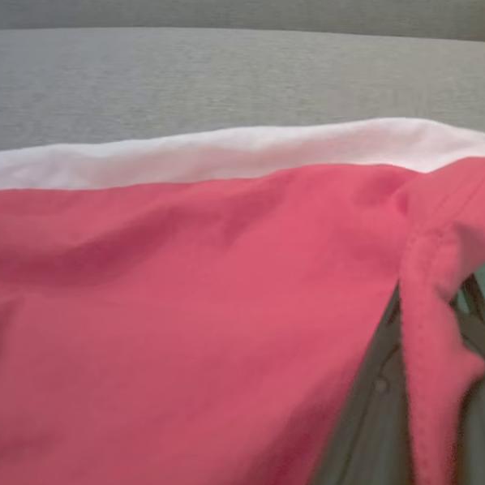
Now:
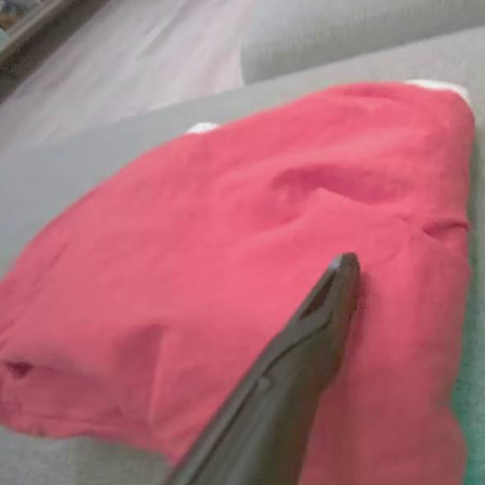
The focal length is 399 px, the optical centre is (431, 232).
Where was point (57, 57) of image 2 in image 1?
out of view
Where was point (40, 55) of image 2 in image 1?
out of view
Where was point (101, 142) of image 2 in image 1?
out of view
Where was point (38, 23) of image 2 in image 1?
out of view
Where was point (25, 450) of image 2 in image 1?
out of view
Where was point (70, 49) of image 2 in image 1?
out of view
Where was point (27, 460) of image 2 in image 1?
out of view
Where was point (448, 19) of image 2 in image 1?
out of view
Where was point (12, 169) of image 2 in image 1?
out of view
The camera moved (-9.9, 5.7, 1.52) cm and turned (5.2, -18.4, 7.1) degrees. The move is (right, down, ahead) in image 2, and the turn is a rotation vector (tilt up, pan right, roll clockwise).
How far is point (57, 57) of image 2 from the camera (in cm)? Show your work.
Match in image 1: out of view, so can't triangulate
Depth by eye: about 181.0 cm
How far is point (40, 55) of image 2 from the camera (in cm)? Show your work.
Match in image 1: out of view, so can't triangulate
Depth by eye: about 191.0 cm
